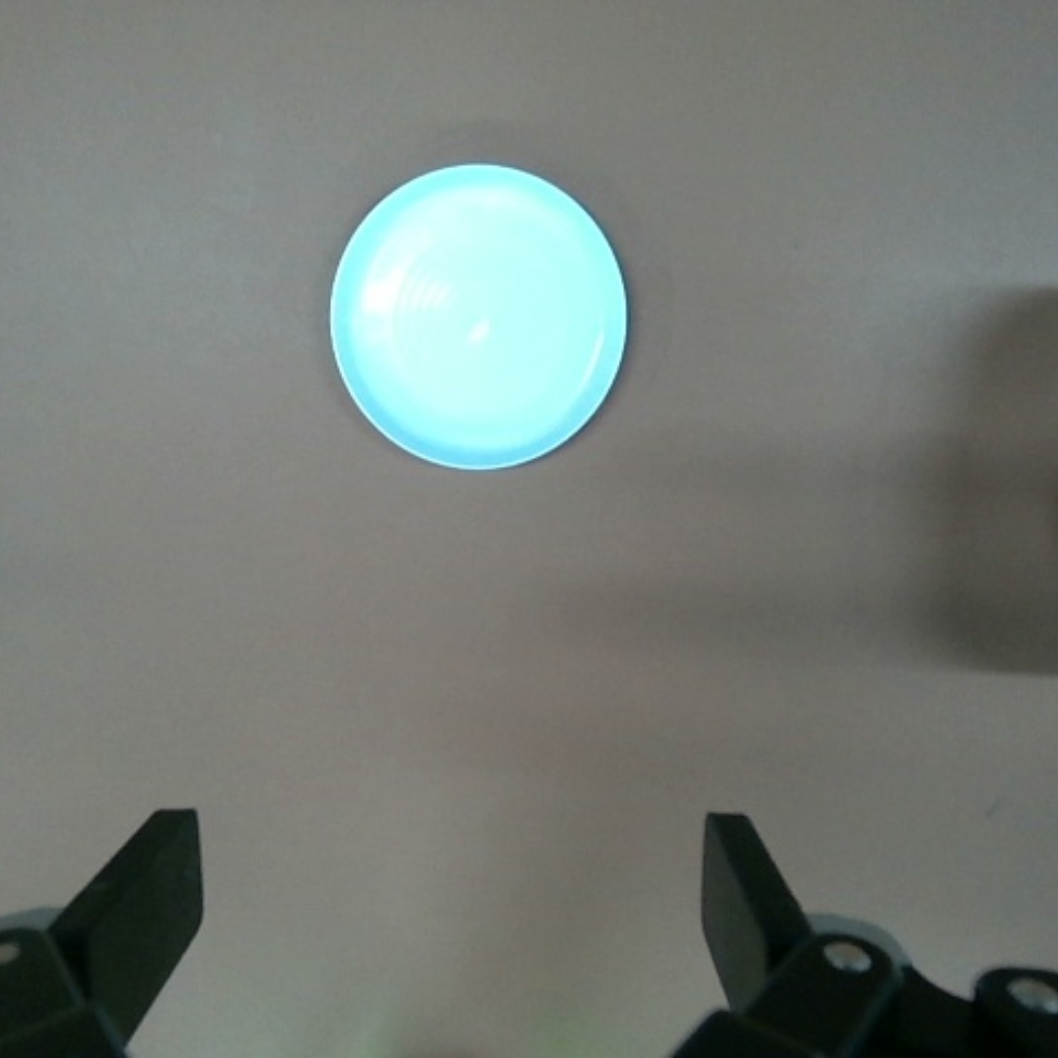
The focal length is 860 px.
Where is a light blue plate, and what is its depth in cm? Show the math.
Position in the image: (481, 292)
Endpoints: (478, 166), (478, 468)
Size in pixels = 468 - 166 = 302 px
True size ≈ 18.6 cm
Depth = focal length · true size / size in pixels = 860 · 18.6 / 302 = 53.0 cm
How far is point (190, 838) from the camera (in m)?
0.149
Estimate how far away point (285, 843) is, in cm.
63.6
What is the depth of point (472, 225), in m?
0.534
